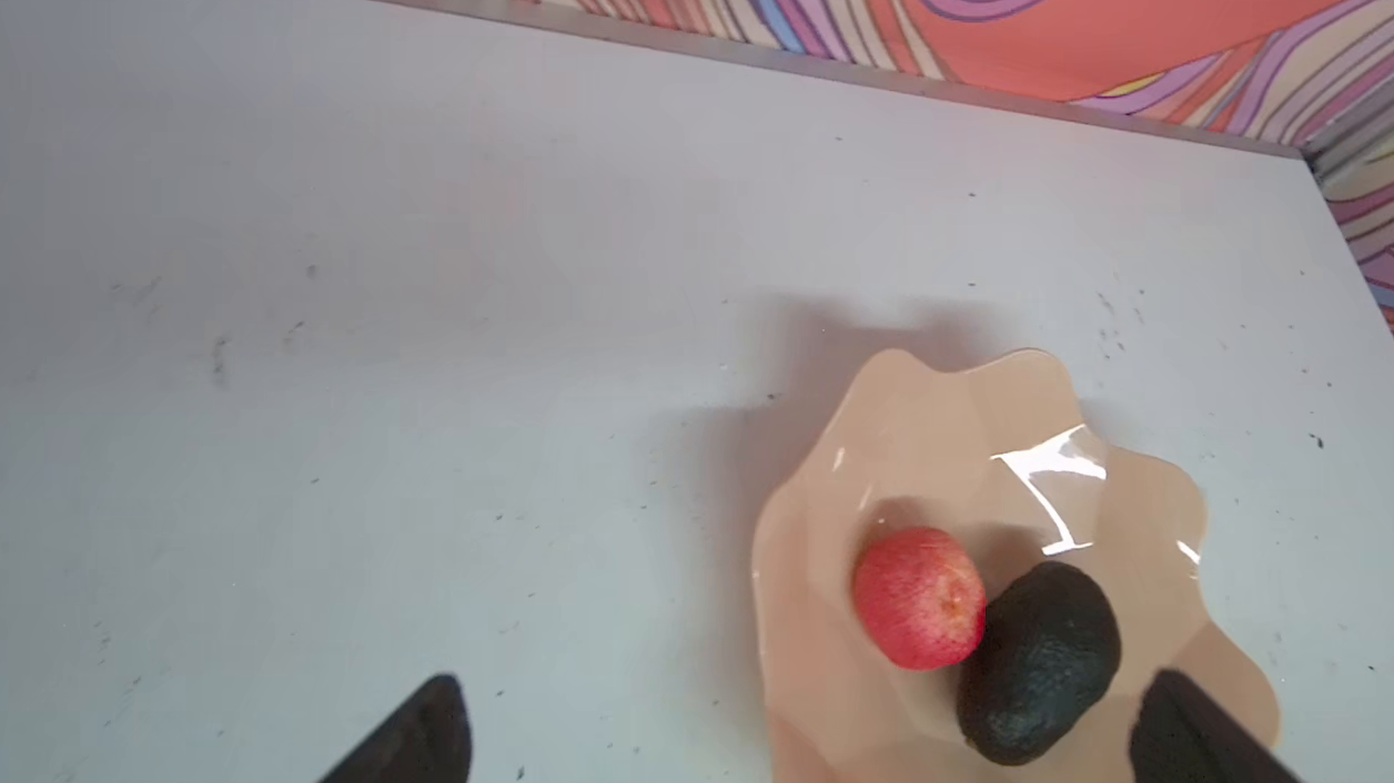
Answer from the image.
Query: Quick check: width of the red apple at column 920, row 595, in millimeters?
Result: I'd estimate 58 millimeters.
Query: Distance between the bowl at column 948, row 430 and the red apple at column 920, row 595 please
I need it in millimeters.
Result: They're about 88 millimeters apart.
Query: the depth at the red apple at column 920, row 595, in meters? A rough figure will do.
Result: Its depth is about 0.32 meters.
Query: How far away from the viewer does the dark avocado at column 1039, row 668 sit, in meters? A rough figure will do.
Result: 0.32 meters.
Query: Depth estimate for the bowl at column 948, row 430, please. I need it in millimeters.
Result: The camera is 381 millimeters from the bowl at column 948, row 430.
